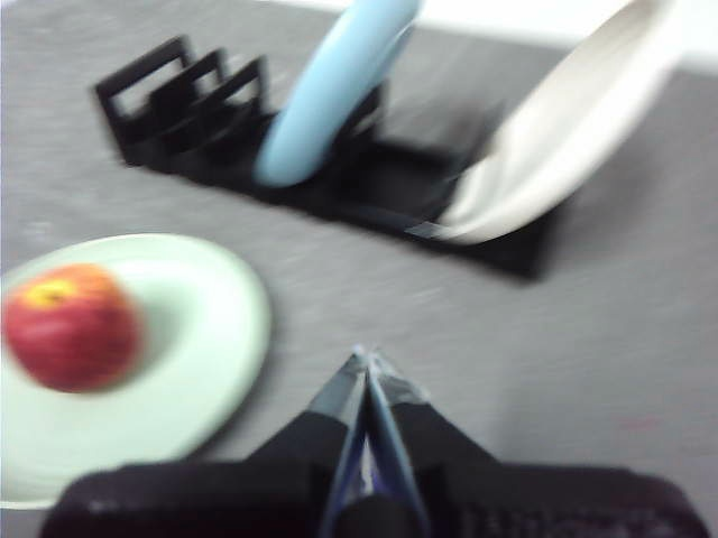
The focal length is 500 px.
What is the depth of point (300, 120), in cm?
31.6
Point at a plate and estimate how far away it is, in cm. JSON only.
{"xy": [196, 335], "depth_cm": 34.3}
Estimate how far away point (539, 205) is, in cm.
29.1
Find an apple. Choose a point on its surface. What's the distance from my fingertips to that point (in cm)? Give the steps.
Where the fingertips would meet: pixel (367, 365), depth ≈ 13.4 cm
Apple: pixel (70, 326), depth ≈ 26.8 cm
Forward = object depth − fingertip depth = 26.8 − 13.4 = 13.4 cm
Right of the fingertips ≈ -15.7 cm
Down from the fingertips ≈ 0.5 cm
Total distance = √(forward² + right² + down²) = √(13.4² + (-15.7)² + 0.5²) = 20.6 cm
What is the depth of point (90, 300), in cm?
27.7
